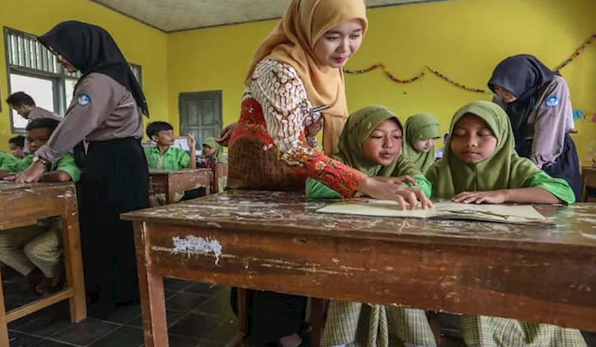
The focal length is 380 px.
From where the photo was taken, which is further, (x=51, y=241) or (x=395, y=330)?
(x=51, y=241)

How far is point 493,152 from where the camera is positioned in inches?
50.7

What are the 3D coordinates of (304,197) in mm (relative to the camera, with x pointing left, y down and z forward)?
(-18, 73, 1176)

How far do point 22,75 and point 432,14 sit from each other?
5606mm

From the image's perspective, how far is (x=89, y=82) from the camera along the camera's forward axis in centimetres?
182

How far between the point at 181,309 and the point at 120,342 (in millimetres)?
429

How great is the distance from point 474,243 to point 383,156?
28.6 inches

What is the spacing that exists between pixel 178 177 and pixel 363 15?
2532 mm

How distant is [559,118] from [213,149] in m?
4.29

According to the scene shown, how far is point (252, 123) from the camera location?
1.30 meters

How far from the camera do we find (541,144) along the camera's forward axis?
2.32 metres

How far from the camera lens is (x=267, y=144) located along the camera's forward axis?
4.17ft

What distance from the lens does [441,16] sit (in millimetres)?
5714

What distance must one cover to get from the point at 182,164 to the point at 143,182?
2509 mm

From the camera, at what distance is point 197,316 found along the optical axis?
1.99 meters

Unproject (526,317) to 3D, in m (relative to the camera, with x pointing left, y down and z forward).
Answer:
(-0.40, 0.25, 0.68)

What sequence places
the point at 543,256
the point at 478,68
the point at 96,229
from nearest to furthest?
the point at 543,256 → the point at 96,229 → the point at 478,68

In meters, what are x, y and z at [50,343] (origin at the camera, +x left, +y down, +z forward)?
(1.12, 0.77, 1.66)

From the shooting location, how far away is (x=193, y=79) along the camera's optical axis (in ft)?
23.1

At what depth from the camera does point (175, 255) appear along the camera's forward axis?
2.91 feet

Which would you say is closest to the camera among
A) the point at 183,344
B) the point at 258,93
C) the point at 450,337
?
the point at 258,93

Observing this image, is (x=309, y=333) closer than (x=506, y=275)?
No

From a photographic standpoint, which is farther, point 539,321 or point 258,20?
point 258,20
